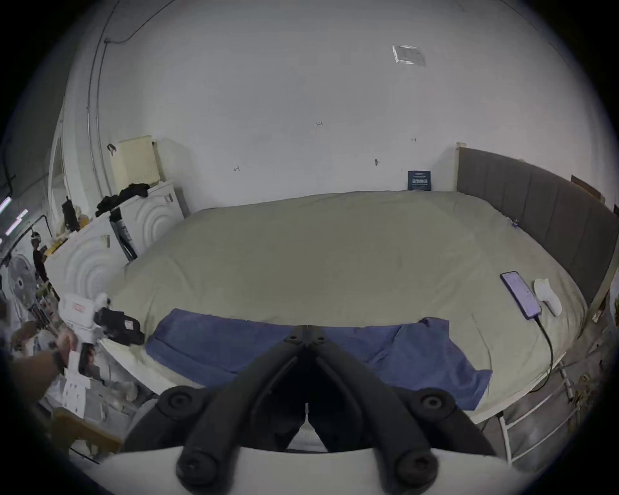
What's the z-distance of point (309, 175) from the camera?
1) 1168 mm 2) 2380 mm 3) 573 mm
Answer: 1)
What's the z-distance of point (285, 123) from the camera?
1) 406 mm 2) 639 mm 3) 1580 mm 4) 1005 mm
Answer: 4)
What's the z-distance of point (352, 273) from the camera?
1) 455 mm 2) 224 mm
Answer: 1)
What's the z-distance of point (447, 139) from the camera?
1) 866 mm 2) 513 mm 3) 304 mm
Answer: 1)
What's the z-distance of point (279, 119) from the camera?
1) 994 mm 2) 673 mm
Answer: 1)
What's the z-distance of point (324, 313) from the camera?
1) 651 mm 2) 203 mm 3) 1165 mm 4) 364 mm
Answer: 4)
